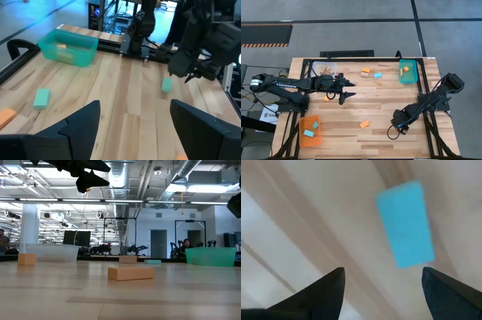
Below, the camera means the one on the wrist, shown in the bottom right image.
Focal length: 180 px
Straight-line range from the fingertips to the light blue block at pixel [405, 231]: 3 cm.
